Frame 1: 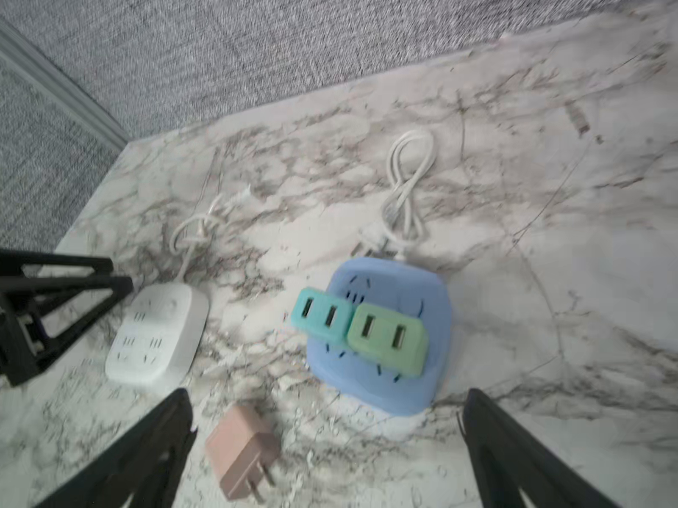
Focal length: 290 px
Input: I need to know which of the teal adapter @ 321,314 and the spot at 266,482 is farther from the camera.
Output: spot at 266,482
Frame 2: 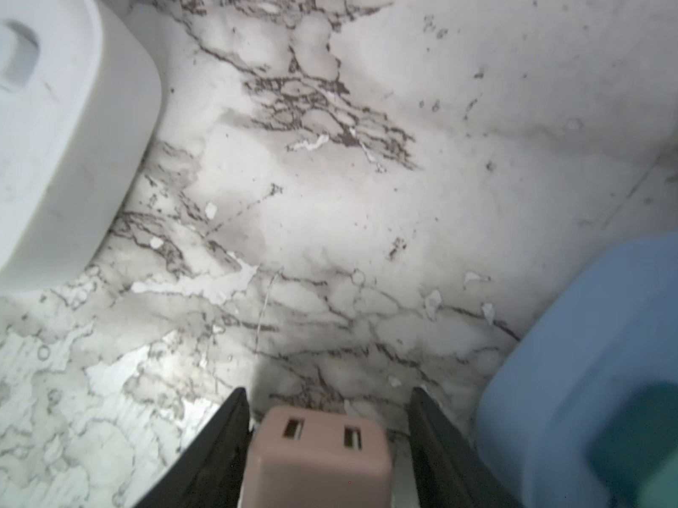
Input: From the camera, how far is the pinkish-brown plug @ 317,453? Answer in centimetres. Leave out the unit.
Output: 7.6
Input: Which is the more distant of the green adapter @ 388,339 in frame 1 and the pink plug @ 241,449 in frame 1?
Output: pink plug
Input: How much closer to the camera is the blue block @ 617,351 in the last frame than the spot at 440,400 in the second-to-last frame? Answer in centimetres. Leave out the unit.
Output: 13.7
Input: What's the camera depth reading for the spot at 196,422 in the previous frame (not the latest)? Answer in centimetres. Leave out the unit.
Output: 26.5
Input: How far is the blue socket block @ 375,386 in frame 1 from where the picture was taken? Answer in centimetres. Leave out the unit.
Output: 19.6
